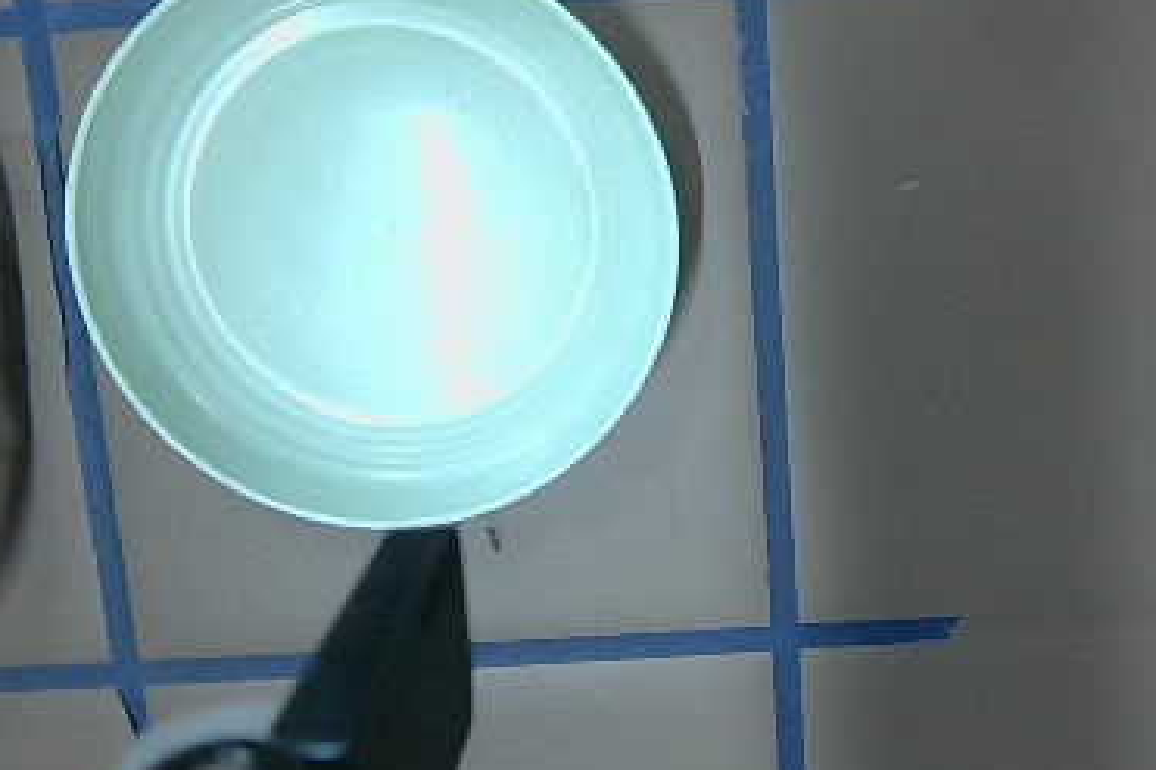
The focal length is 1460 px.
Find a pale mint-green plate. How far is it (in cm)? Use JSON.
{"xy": [372, 213], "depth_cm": 48.9}
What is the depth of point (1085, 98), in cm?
48.9
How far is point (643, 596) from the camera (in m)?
0.52
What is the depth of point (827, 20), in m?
0.48
